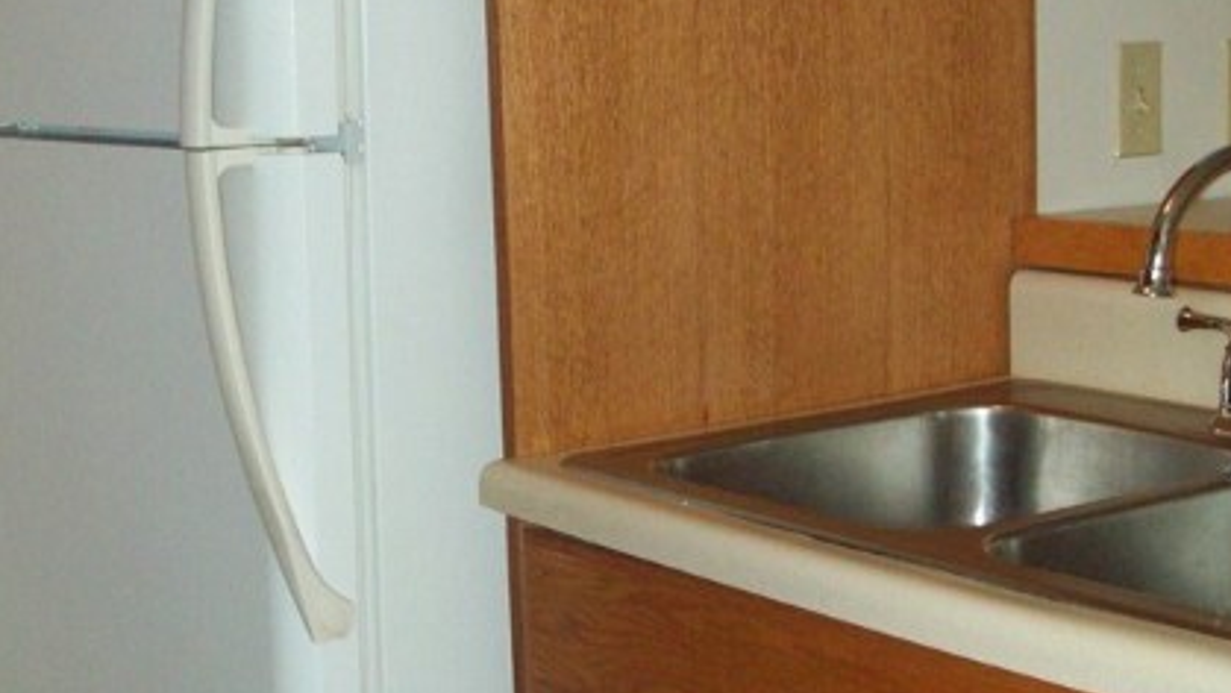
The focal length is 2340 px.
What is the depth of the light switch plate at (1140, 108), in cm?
239.7
